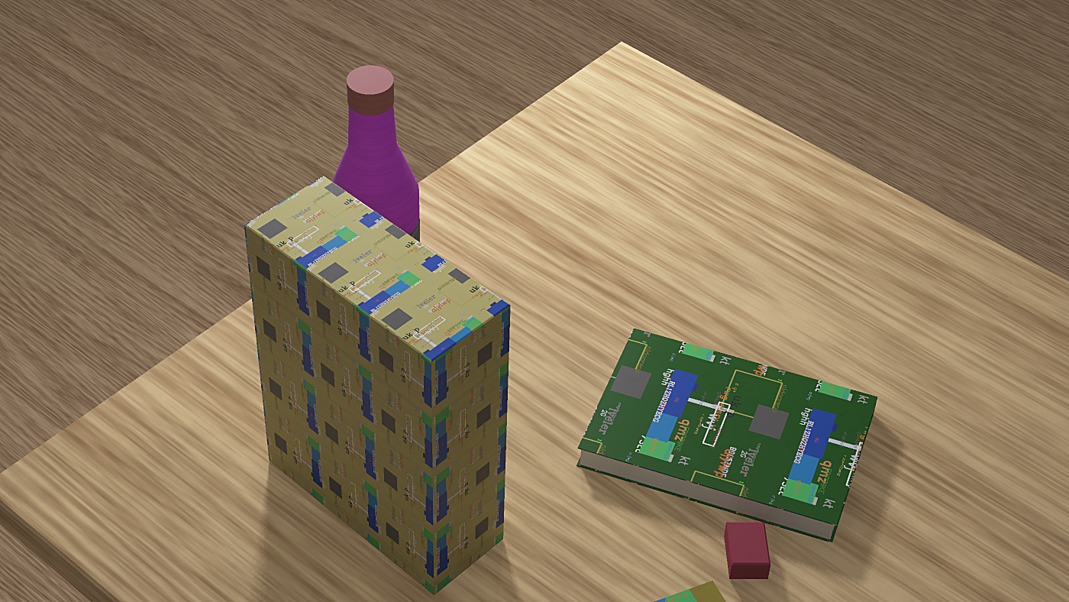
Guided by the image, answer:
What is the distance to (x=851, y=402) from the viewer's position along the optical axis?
1284mm

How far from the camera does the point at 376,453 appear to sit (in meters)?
1.134

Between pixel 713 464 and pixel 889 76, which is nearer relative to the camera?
pixel 713 464

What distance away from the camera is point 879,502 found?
124.6 centimetres

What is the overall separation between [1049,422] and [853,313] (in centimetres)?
16.3

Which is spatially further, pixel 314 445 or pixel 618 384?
pixel 618 384

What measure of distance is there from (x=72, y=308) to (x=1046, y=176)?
1395 millimetres

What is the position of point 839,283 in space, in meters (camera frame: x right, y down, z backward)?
(0.229, -0.013, -1.396)

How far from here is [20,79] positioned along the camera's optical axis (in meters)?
2.797

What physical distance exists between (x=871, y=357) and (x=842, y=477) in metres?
0.137

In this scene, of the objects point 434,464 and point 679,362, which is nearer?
point 434,464

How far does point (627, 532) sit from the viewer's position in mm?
1221

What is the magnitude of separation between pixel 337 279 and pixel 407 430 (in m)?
0.098

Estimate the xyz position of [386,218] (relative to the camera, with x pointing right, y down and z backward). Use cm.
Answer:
(-9.8, -5.5, -122.7)

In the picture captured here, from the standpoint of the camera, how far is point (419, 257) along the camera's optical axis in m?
1.087

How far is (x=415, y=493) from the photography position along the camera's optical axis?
1124 mm

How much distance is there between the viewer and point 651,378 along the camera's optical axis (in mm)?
1294
